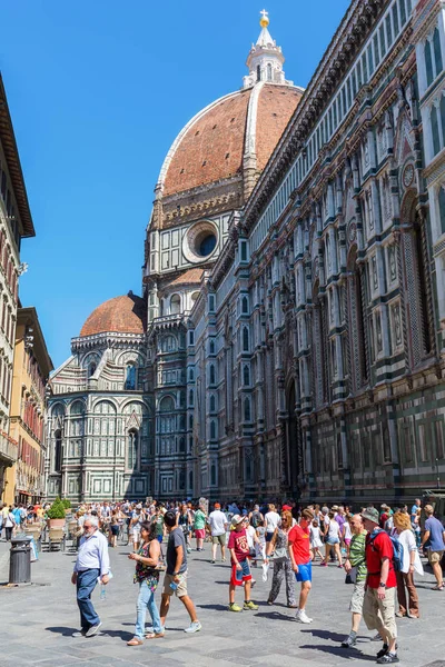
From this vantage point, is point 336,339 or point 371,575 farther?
point 336,339

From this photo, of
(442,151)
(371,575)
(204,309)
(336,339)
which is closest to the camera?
(371,575)

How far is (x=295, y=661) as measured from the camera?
27.6 feet

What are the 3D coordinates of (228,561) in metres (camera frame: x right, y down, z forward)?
(0.20, 7.56, 23.70)

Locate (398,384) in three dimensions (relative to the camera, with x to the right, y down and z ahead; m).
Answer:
(6.34, 1.82, 25.78)

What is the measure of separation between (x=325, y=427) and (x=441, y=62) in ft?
56.9

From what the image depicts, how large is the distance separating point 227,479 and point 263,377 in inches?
544

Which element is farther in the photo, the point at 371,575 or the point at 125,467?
the point at 125,467

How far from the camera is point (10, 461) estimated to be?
3809 centimetres

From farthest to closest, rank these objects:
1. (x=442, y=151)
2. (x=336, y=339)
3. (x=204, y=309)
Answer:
(x=204, y=309), (x=336, y=339), (x=442, y=151)

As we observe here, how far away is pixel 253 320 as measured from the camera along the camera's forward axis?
51250 mm

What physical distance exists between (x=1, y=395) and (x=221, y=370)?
90.8ft

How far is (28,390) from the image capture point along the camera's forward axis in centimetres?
4728

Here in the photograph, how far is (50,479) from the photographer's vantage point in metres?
79.3

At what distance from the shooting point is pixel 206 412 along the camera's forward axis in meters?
65.5

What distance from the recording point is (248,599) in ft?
41.4

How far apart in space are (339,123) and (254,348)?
2067 centimetres

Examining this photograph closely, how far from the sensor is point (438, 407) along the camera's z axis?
75.1 feet

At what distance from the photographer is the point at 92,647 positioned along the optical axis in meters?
9.39

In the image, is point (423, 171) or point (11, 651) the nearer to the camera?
point (11, 651)

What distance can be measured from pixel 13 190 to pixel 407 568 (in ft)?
110

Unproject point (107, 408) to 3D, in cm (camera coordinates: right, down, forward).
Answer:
(-1275, 832, 7944)

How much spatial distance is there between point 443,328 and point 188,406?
55228 millimetres
